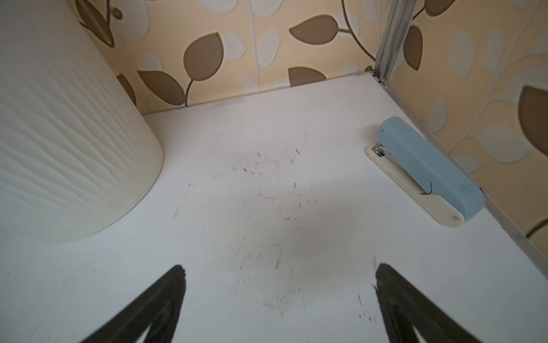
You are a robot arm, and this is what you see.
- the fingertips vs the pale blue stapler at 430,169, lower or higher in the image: lower
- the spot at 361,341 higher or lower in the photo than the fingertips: lower
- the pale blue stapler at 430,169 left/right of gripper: right
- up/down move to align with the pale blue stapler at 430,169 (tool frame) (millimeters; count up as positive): -22
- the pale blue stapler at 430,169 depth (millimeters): 242
